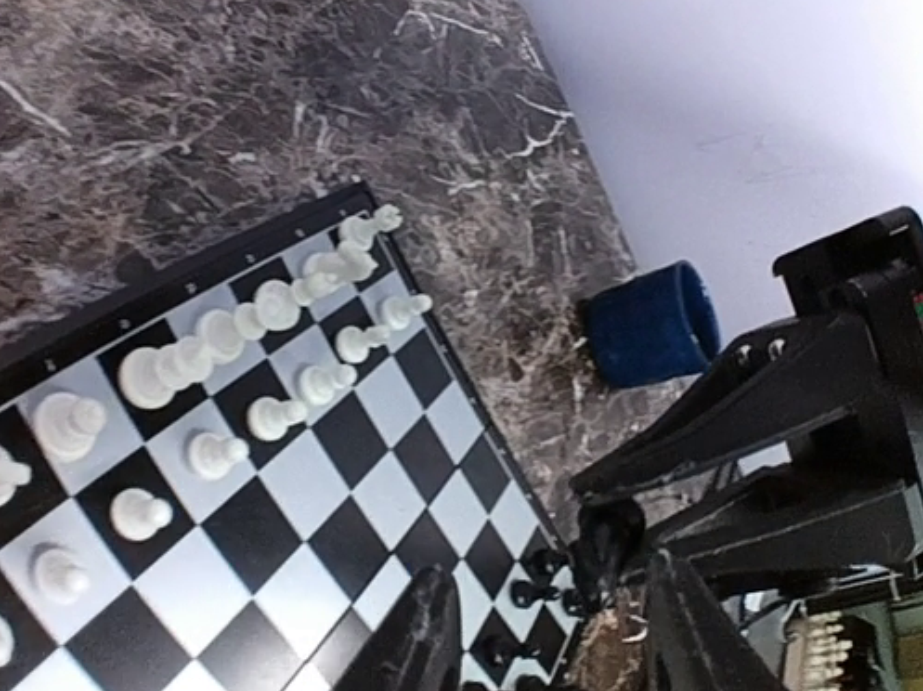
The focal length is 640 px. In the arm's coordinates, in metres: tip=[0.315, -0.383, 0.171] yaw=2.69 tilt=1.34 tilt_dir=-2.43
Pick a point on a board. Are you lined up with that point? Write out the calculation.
Board: at (281, 561)
Where the gripper would land if lowered straight down: (153, 592)
Offset right in the image ≈ 0.046 m
Offset up in the image ≈ 0.024 m
Image right, in the arm's axes = (cos(yaw), sin(yaw)) = (cos(2.69), sin(2.69)) = (-0.900, 0.436)
Image up, in the arm's axes = (-sin(yaw), cos(yaw)) = (-0.436, -0.900)
Move = offset right × image right + offset up × image up = 0.046 × (-0.900, 0.436) + 0.024 × (-0.436, -0.900) = (-0.052, -0.002) m
New position = tip + move = (0.315, -0.383) + (-0.052, -0.002) = (0.263, -0.385) m
Length of the move = √((-0.052)² + (-0.002)²) = 0.052 m
Lined up (within 0.02 m)? 0.052 ≥ 0.02, so no
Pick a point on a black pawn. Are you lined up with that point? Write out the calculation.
Black pawn: at (524, 593)
Where the gripper would land if lowered straight down: (153, 592)
Offset right in the image ≈ 0.192 m
Offset up in the image ≈ 0.037 m
Image right, in the arm's axes = (cos(yaw), sin(yaw)) = (cos(2.69), sin(2.69)) = (-0.900, 0.436)
Image up, in the arm's axes = (-sin(yaw), cos(yaw)) = (-0.436, -0.900)
Move = offset right × image right + offset up × image up = 0.192 × (-0.900, 0.436) + 0.037 × (-0.436, -0.900) = (-0.189, 0.050) m
New position = tip + move = (0.315, -0.383) + (-0.189, 0.050) = (0.126, -0.333) m
Length of the move = √((-0.189)² + 0.050²) = 0.196 m
Lined up (within 0.02 m)? 0.196 ≥ 0.02, so no
